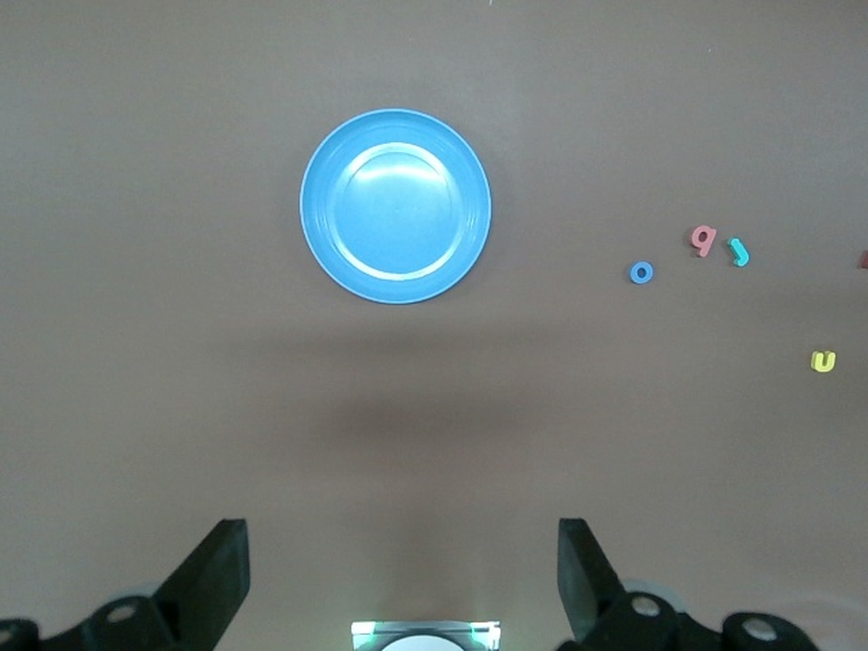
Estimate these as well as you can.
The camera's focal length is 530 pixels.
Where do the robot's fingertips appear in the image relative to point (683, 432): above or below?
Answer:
below
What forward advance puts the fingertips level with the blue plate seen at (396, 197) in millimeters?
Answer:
410 mm
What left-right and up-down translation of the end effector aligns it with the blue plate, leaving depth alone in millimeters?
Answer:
left 35 mm, then up 169 mm
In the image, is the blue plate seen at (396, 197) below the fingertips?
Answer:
no
